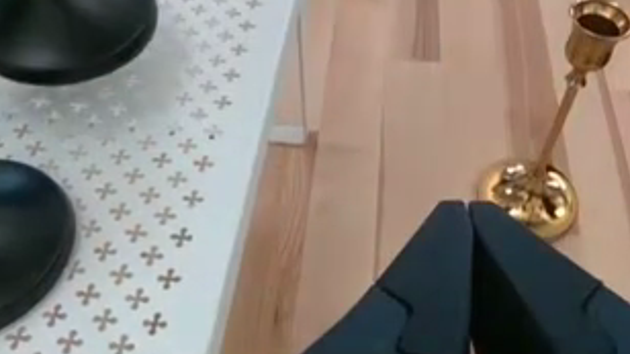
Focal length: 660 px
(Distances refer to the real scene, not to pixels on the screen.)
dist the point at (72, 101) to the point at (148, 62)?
My estimate is 3.8 cm.
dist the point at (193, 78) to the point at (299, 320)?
My estimate is 17.0 cm.
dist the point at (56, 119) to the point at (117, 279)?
My estimate is 8.8 cm.
